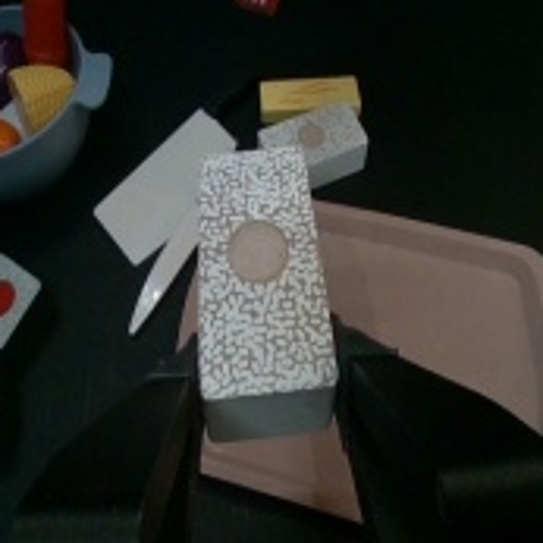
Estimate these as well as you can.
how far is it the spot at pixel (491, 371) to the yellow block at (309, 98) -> They're about 7.7 in apart.
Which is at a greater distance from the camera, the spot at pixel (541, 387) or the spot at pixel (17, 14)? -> I think the spot at pixel (17, 14).
